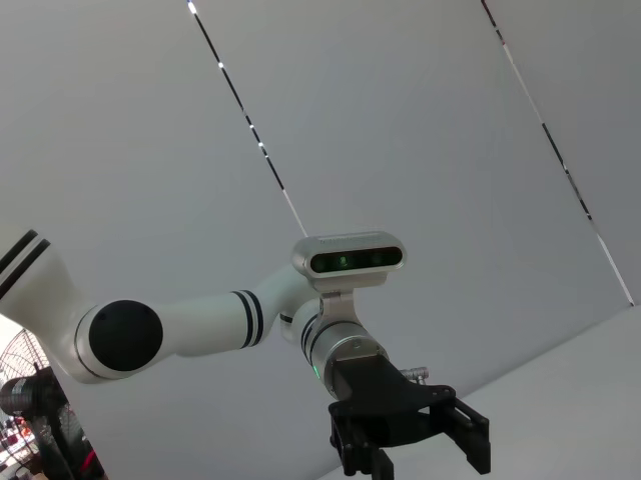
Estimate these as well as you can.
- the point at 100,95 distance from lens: 88 centimeters
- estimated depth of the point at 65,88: 88 centimeters
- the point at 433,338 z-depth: 93 centimeters
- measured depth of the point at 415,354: 93 centimeters
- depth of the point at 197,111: 90 centimeters
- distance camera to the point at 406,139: 93 centimeters
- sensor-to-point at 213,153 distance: 90 centimeters
